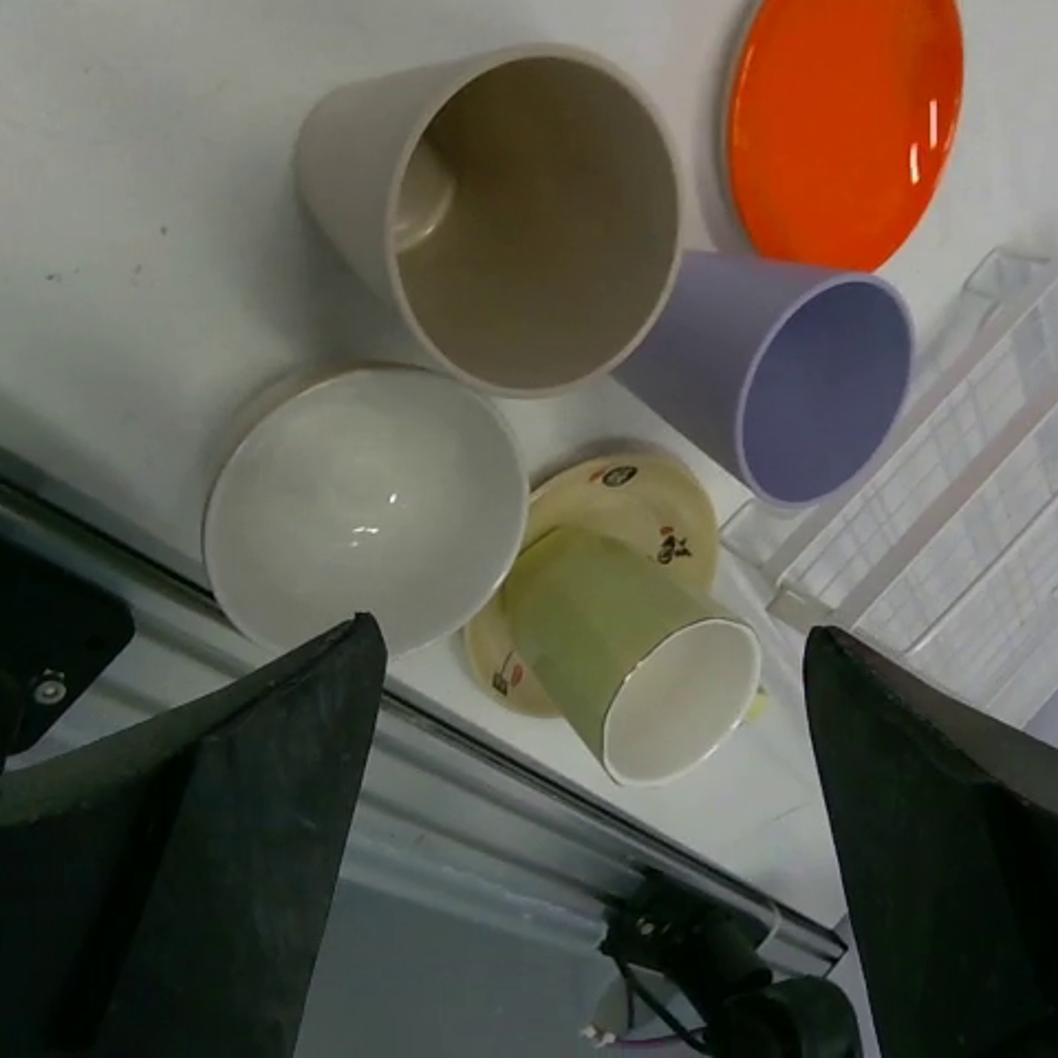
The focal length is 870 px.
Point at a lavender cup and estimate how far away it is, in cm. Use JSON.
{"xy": [783, 397], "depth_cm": 35.7}
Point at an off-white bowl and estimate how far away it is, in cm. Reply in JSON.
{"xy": [375, 494], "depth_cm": 36.6}
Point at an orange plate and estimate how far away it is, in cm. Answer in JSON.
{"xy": [845, 93], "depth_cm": 39.6}
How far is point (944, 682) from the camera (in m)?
0.742
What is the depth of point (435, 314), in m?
0.271
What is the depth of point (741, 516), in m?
0.499
